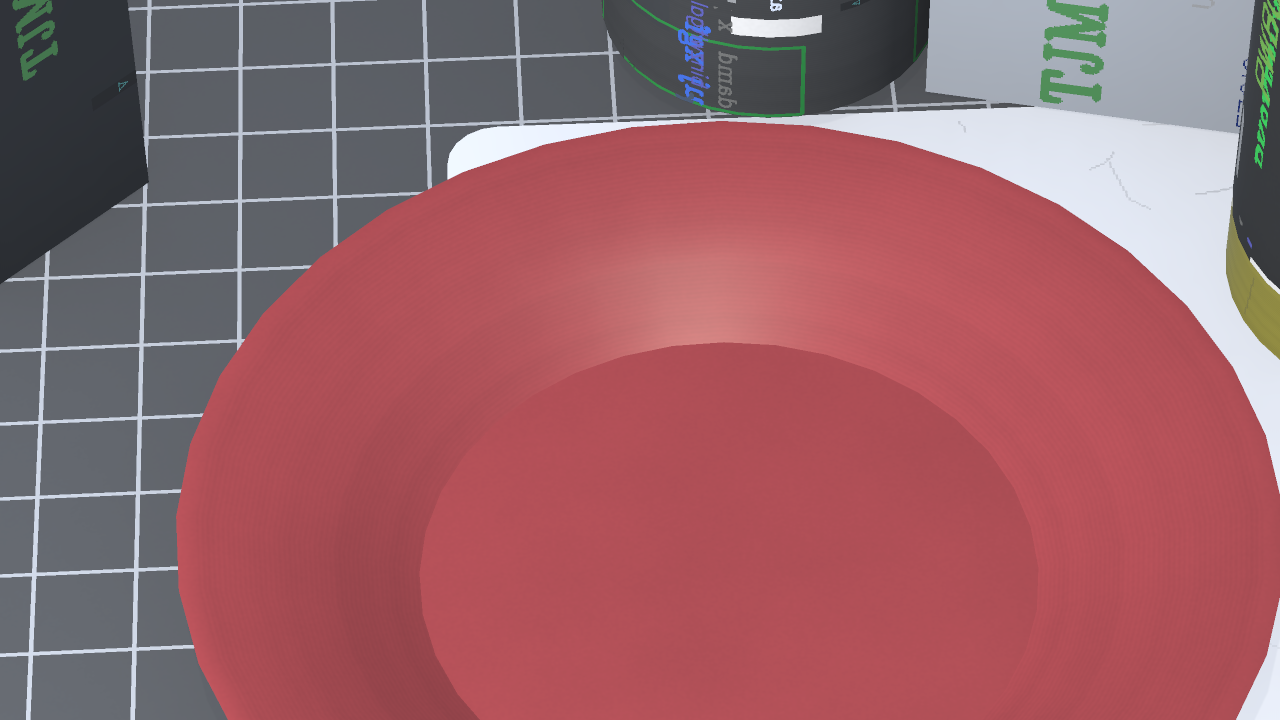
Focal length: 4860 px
depth of the surface at (552, 406)
[inches] Digits only.
=> 32.8
Camera distance of the surface at (884, 633), in inches? Digits only.
=> 31.5
From where this photo was taken, how far away is the surface at (351, 710), in inches? Digits only.
=> 30.7
Tell me the distance from the camera to the surface at (161, 78). [inches] Digits only.
=> 35.3
Tell me the distance from the camera to the surface at (379, 97). [inches] Digits only.
=> 35.1
distance from camera to the surface at (711, 64), in inches? Digits only.
=> 34.3
